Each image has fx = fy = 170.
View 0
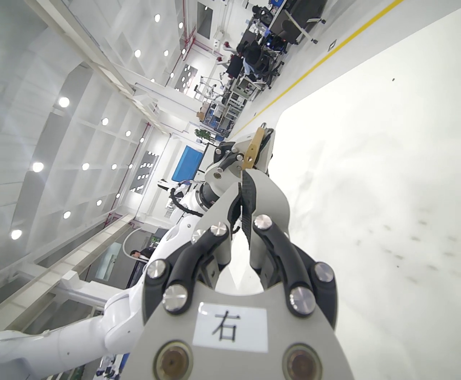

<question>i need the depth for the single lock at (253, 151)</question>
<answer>I'd say 18.6cm.</answer>
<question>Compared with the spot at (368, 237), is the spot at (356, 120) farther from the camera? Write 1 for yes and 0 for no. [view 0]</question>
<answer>1</answer>
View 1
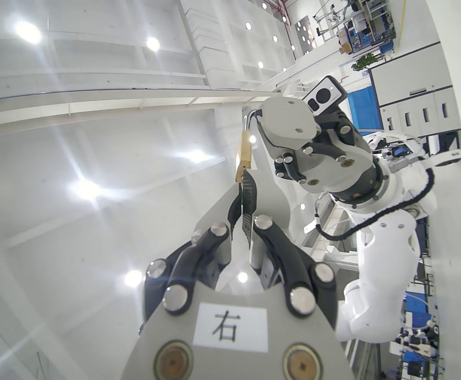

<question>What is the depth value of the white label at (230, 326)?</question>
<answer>About 5.3cm.</answer>
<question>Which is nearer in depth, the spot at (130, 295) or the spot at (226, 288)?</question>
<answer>The nearer one is the spot at (130, 295).</answer>
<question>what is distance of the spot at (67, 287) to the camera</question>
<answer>Estimated at 185.8cm.</answer>
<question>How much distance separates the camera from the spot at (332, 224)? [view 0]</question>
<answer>Roughly 26.1cm.</answer>
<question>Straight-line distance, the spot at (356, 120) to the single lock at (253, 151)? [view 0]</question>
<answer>My estimate is 22.9cm.</answer>
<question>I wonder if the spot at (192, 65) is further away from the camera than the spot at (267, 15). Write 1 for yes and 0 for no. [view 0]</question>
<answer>1</answer>
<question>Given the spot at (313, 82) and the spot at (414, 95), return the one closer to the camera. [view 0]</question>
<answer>The spot at (414, 95) sits closer.</answer>
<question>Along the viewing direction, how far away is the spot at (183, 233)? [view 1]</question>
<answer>Looks like 293.8cm.</answer>
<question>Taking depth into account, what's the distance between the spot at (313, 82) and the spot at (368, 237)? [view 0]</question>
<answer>My estimate is 243.6cm.</answer>
